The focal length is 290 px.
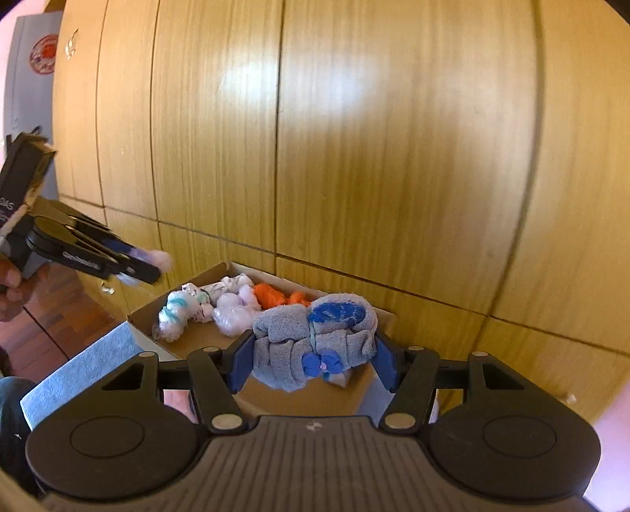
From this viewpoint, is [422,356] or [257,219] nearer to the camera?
[422,356]

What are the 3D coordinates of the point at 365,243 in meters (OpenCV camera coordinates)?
(0.064, -0.030, 0.351)

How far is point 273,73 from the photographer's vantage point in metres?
0.313

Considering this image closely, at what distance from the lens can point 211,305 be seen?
0.408 meters

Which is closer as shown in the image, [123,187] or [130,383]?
[130,383]

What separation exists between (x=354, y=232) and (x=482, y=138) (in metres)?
0.186

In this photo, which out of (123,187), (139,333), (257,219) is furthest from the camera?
(123,187)

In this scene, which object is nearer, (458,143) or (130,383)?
(130,383)

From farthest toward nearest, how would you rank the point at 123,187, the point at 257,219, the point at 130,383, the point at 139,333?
the point at 123,187
the point at 257,219
the point at 139,333
the point at 130,383

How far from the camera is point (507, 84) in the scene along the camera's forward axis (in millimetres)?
200

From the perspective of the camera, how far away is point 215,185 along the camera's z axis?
0.433 meters

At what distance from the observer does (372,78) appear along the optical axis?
26.6 cm

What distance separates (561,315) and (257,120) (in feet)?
1.506

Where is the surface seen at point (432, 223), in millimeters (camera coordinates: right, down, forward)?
(131, -49, 301)

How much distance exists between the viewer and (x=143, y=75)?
421mm

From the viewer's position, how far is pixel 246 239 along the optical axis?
0.444 m

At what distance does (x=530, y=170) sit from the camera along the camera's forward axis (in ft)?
0.735

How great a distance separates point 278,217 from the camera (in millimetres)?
398

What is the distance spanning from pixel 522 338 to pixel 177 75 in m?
0.648

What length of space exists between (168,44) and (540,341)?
73.6 centimetres

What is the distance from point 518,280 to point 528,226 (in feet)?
0.207

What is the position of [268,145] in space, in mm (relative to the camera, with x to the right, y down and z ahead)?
(-56, -160, 359)

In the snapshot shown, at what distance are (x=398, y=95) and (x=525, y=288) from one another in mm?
255
